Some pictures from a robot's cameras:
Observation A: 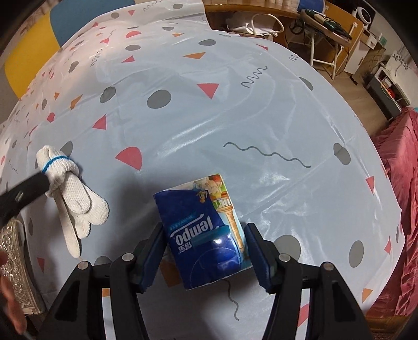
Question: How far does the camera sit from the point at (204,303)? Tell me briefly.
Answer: Around 109mm.

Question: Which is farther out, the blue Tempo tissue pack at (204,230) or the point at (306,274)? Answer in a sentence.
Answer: The blue Tempo tissue pack at (204,230) is the more distant one.

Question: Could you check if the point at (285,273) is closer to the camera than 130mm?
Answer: Yes

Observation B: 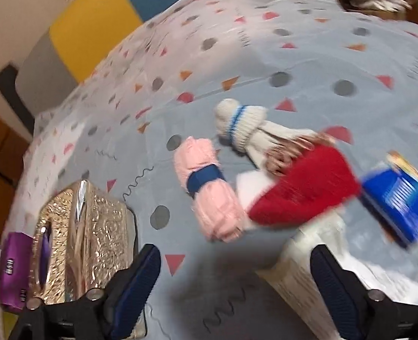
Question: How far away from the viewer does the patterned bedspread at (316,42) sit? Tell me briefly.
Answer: About 319mm.

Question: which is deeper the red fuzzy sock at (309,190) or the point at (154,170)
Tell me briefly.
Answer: The point at (154,170), by depth.

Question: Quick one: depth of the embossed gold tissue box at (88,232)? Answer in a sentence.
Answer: The embossed gold tissue box at (88,232) sits about 209mm away.

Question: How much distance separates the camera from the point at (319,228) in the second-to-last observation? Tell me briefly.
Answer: Approximately 120mm.

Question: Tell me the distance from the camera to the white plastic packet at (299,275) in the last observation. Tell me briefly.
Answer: About 151mm.

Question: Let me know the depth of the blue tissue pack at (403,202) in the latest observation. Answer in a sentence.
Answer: That's 136mm.

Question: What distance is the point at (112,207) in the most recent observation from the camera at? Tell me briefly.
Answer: 266mm.

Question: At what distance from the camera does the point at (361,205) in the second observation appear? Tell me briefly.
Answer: 177mm, roughly.

